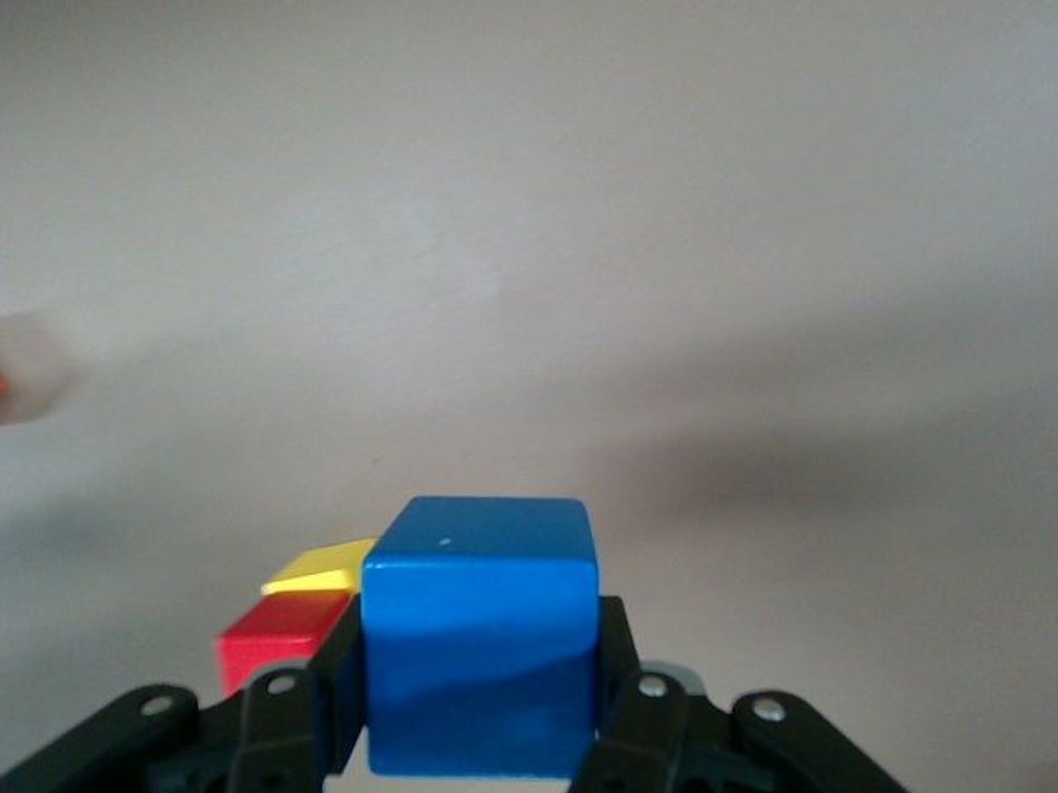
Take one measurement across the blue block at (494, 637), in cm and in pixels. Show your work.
Actual span ≈ 4.8 cm
Endpoints: (365, 635), (596, 639)
Apparent span = √((596 - 365)² + (639 - 635)²) = 231 px
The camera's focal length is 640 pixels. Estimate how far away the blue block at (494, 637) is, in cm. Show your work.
Distance = focal length · actual span / apparent span = 640 · 4.8 / 231 = 13.3 cm
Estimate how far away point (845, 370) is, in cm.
33.2
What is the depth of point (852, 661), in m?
0.358
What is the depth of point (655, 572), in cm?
36.5
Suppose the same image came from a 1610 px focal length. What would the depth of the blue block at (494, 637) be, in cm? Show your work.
Distance = focal length · actual span / apparent span = 1610 · 4.8 / 231 = 33.5 cm
